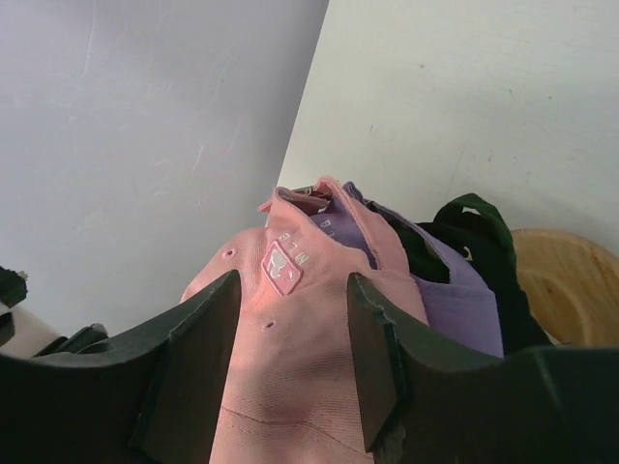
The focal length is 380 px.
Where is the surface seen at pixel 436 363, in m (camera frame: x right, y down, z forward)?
(0.021, 0.021, 0.062)

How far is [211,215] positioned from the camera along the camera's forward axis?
774mm

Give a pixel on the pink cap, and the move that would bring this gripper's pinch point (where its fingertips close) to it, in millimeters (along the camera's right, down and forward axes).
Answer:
[290,387], offset (-1, 43, 0)

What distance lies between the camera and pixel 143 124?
24.65 inches

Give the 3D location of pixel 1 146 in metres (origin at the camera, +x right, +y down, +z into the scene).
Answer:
(-0.463, -0.137, 0.562)

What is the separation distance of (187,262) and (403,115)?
1.839 ft

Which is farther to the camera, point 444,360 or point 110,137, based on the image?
point 110,137

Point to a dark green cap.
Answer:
(484,232)

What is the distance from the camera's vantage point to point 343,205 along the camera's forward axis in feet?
0.66

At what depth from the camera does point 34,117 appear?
558 millimetres

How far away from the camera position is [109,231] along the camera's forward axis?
2.308 ft

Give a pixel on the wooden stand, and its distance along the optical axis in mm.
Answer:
(571, 280), 268 mm

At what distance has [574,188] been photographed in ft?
0.95

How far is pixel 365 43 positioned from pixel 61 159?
0.50m

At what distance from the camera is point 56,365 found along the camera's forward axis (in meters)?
0.04

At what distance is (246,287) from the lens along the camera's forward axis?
193 mm

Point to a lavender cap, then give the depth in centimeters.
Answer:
(455, 300), 16.0 centimeters

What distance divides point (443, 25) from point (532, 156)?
0.18 m

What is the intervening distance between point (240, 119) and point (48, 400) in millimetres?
694

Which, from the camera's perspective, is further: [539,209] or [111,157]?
[111,157]

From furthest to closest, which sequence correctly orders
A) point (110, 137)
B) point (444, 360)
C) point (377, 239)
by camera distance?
1. point (110, 137)
2. point (377, 239)
3. point (444, 360)
